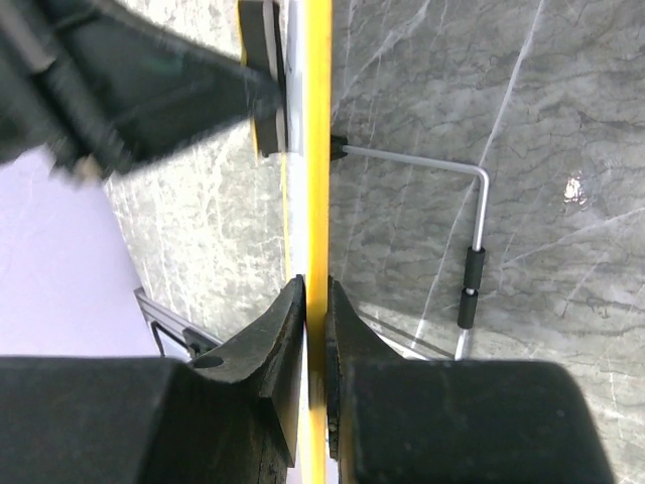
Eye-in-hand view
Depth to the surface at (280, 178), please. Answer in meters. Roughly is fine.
About 0.35 meters
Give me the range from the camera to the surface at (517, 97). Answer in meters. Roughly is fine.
About 0.20 meters
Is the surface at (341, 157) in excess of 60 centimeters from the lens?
No
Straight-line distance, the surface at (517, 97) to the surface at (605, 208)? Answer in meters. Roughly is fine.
About 0.07 meters
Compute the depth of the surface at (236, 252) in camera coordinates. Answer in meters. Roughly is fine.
About 0.45 meters
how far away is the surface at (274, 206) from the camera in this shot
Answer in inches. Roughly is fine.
About 14 inches
